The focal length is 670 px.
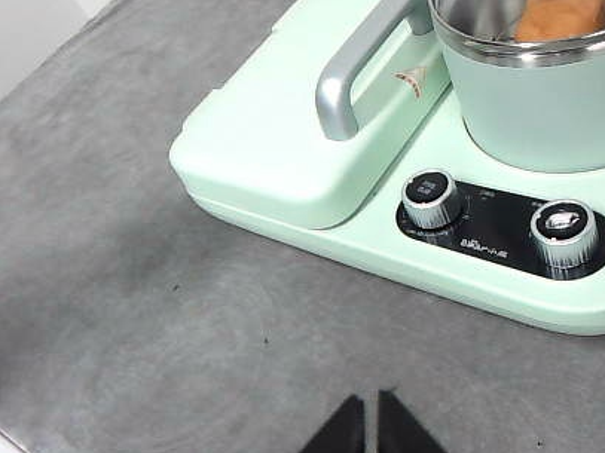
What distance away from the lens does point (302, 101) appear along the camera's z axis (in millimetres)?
483

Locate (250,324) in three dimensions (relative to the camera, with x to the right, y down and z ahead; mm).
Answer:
(-37, 71, 486)

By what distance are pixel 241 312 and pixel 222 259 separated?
0.06 meters

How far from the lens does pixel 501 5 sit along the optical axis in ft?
1.31

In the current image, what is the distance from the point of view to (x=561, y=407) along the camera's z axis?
0.35 metres

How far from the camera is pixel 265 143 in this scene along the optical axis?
470 mm

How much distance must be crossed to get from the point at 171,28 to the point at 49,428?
20.59 inches

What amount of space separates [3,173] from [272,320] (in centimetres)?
44.1

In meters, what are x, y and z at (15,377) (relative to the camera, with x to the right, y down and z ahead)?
(-0.225, 0.120, 0.550)

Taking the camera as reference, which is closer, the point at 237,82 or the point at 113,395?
the point at 113,395

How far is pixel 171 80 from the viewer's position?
2.519 feet

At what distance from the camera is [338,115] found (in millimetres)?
426

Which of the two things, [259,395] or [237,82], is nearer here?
[259,395]

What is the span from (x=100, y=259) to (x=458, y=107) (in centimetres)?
33.9

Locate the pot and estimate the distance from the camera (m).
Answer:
(593, 86), 0.338 m

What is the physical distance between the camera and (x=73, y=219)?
0.67m

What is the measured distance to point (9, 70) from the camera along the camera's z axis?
1534mm

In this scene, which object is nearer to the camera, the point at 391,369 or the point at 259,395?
the point at 391,369
